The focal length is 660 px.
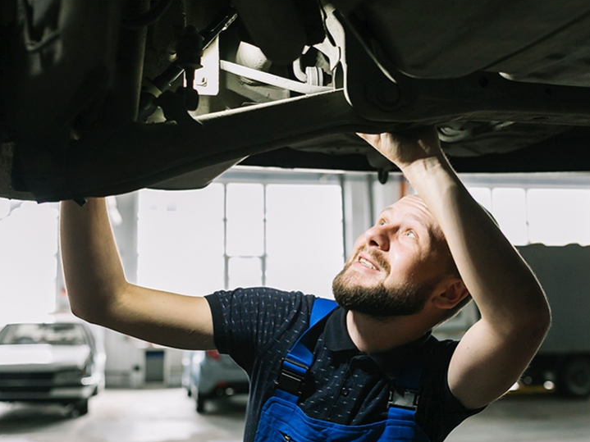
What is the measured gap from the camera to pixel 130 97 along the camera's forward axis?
116 centimetres

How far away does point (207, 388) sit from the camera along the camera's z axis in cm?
704

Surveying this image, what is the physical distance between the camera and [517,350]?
4.09ft

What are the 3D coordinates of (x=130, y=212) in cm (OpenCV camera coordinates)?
(-262, -13, 1049)

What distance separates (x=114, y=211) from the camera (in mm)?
9415

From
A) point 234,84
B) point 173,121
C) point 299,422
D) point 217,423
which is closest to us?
point 173,121

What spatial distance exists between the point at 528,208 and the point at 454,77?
11079mm

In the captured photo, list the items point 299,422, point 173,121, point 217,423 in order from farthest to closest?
1. point 217,423
2. point 299,422
3. point 173,121

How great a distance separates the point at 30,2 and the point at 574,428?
6.39 meters

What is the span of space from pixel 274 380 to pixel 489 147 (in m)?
0.96

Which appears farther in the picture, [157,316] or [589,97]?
[157,316]

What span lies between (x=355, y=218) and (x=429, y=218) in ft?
30.6

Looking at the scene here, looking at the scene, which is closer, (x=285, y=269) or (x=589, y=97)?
(x=589, y=97)

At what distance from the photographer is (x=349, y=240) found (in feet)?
35.1

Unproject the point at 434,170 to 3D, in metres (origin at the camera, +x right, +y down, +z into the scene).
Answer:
(0.26, -0.10, 1.22)

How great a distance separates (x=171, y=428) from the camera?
6.26 meters

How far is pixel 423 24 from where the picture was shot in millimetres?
906

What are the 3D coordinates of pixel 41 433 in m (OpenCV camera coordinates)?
(-2.26, 1.90, 5.89)

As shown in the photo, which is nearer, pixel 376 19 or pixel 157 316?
pixel 376 19

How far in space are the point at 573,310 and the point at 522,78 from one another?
7.73 m

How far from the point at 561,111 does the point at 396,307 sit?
52 cm

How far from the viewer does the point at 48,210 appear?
9930mm

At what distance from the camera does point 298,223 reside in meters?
11.1
